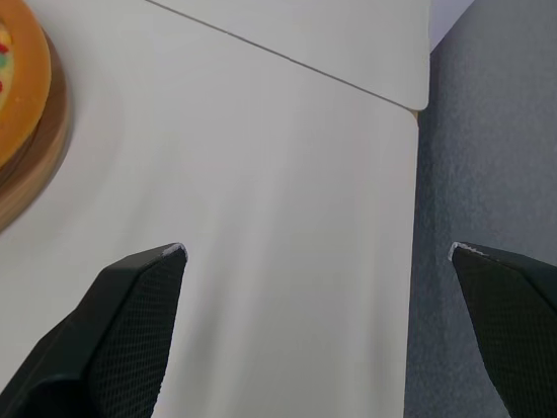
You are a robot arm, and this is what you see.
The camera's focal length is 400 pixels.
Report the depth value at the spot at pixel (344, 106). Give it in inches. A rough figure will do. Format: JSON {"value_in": 11}
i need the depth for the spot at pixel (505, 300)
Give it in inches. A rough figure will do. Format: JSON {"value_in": 3}
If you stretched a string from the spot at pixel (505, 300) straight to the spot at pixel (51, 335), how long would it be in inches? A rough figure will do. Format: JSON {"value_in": 3}
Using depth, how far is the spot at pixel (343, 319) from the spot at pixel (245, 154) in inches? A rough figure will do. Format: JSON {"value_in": 4}
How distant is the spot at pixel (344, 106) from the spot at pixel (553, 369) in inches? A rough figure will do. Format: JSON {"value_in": 10}
